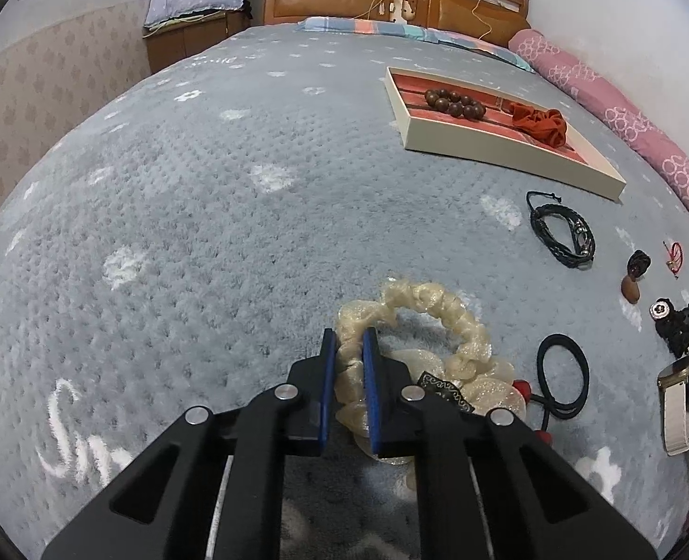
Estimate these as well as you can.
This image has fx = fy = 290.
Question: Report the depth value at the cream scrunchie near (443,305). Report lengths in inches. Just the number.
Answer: 4.7

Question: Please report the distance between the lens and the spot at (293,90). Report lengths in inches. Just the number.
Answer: 13.5

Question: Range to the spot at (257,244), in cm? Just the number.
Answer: 16.3

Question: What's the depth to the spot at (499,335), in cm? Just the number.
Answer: 14.2

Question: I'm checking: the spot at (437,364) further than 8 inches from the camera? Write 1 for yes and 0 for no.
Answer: 0

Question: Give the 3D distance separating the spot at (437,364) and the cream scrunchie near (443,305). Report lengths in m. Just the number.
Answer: 0.025

